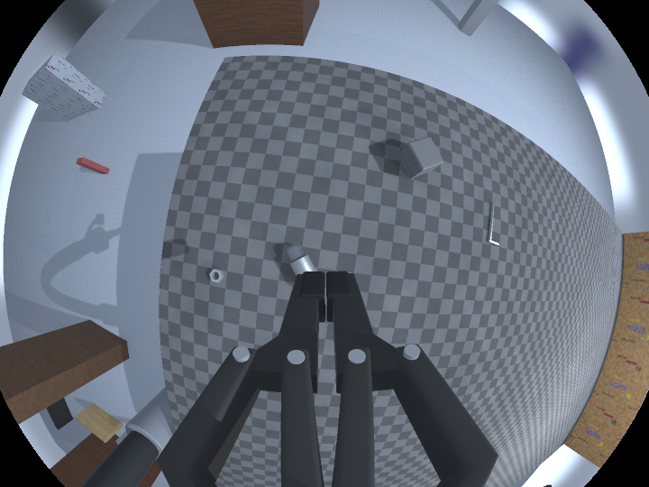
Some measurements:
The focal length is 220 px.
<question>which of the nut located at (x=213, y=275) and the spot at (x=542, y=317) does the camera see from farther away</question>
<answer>the spot at (x=542, y=317)</answer>
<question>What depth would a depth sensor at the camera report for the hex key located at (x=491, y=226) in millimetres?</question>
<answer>approximately 233 mm</answer>
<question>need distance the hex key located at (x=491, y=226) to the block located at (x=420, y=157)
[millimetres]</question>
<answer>approximately 143 mm</answer>
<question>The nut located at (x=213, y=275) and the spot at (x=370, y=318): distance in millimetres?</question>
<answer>approximately 172 mm</answer>
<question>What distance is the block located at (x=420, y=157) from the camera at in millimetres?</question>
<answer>approximately 198 mm</answer>
